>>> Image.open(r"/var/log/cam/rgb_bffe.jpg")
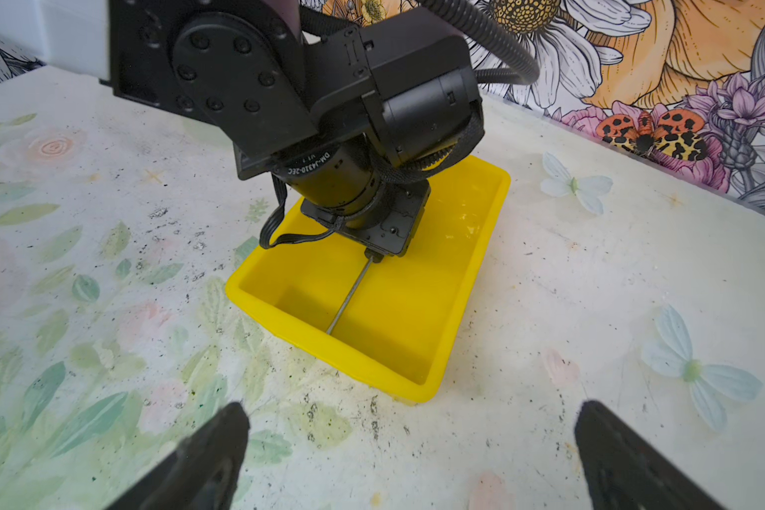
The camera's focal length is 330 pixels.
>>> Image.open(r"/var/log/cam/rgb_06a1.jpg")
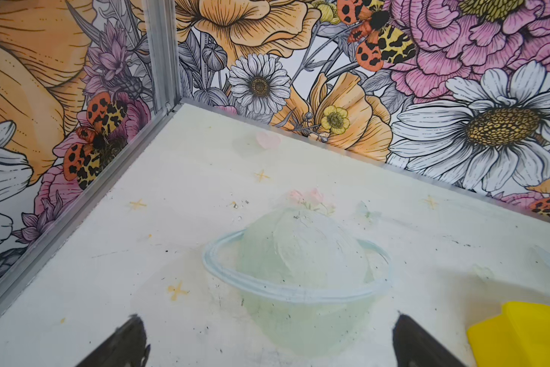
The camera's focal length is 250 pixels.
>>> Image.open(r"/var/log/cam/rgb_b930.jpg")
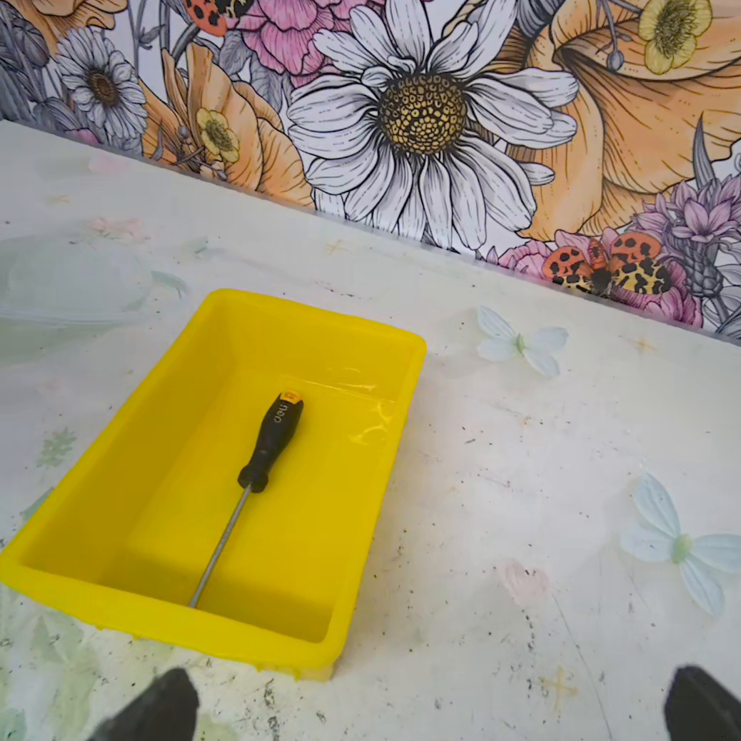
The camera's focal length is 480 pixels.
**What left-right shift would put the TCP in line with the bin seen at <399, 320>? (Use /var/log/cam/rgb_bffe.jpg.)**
The sideways correction needed to align the end effector with the bin seen at <399, 320> is 0.010 m to the left.

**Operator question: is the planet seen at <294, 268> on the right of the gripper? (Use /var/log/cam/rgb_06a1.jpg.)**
Yes

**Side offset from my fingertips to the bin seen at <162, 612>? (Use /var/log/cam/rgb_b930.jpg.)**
With respect to the gripper tips, the lateral displacement of the bin seen at <162, 612> is 0.129 m to the left.

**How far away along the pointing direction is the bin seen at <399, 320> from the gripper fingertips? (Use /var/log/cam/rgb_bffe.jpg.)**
Projected onto the approach axis, the distance from the fingertips to the bin seen at <399, 320> comes to 0.194 m.

